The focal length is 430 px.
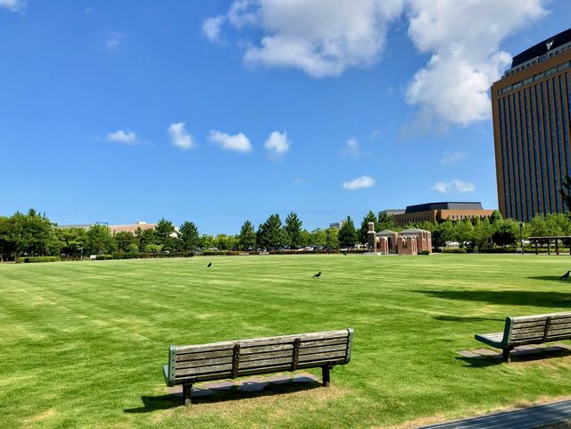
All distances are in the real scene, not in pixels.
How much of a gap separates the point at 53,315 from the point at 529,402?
51.1ft

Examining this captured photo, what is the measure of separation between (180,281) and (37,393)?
72.8 ft

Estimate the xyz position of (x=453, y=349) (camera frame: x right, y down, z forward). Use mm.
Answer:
(3739, 2985, 9609)

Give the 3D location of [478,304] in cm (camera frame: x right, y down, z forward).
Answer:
(704, 327, 1575)

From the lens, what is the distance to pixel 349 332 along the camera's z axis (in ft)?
23.4

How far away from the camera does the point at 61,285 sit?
1127 inches

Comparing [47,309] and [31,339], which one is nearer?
[31,339]

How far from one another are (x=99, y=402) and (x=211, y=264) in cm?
4474

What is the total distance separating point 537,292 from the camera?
18812 millimetres

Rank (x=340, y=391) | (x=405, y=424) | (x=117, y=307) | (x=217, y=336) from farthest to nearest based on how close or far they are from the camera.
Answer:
(x=117, y=307) → (x=217, y=336) → (x=340, y=391) → (x=405, y=424)

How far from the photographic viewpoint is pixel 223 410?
6453mm

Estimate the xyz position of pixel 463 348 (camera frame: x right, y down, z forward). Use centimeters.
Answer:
(399, 299, 969)

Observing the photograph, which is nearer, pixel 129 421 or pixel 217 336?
pixel 129 421

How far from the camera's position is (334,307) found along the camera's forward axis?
632 inches

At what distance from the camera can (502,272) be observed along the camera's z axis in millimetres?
30656

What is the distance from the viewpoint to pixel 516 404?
6.48 meters

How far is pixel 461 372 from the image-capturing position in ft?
26.2

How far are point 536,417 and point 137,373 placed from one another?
686 cm

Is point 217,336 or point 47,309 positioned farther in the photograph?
point 47,309

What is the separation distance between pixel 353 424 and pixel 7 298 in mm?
22146

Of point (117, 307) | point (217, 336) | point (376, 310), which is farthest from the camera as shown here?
point (117, 307)

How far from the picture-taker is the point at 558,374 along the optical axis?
7891 mm

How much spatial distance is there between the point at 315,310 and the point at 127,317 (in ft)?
21.7
